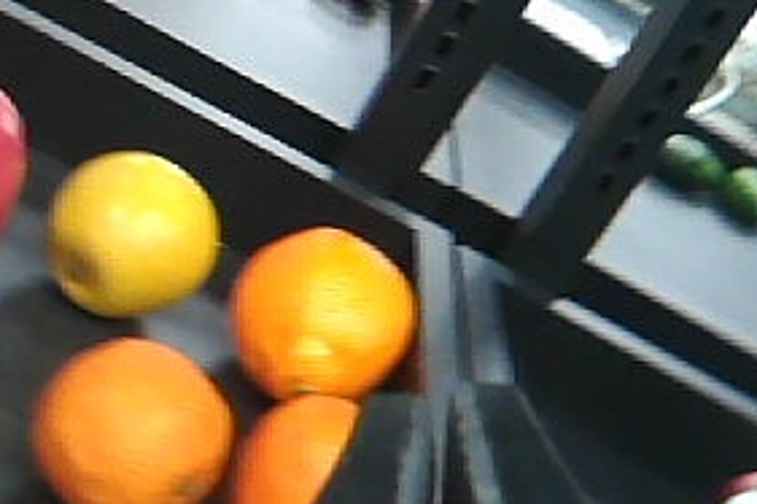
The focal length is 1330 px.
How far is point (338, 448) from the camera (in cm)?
56.7
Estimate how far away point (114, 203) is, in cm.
65.4
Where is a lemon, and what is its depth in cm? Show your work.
Location: (133, 225)
Opposite edges: (49, 234), (219, 234)
Size in the image = 219 − 49 = 170 px
True size ≈ 8.3 cm
Depth = focal length × true size / size in the image = 1330 × 8.3 / 170 = 64.9 cm
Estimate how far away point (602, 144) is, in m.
0.846
